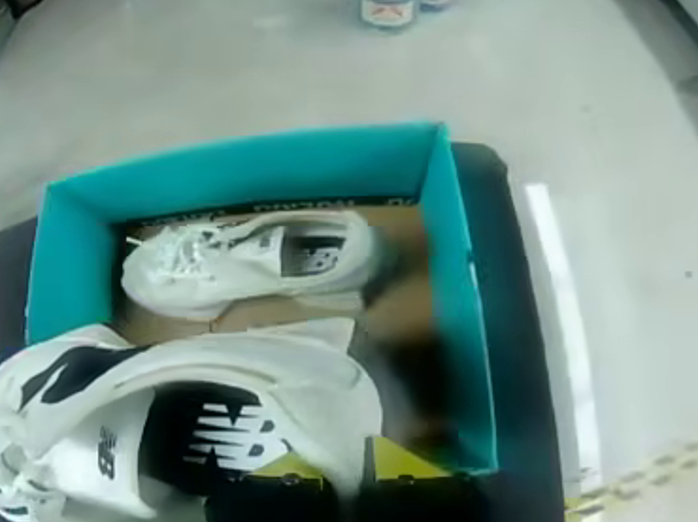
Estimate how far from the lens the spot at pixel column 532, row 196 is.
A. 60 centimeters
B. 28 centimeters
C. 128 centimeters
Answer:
C
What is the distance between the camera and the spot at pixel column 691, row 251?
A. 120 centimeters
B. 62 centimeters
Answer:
A
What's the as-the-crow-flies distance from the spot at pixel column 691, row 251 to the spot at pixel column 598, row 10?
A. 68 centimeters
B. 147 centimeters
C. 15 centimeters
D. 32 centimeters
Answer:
B
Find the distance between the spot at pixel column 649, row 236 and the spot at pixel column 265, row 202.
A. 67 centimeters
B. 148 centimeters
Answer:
B
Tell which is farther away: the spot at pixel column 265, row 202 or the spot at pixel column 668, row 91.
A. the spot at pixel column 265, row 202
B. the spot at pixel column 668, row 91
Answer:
B
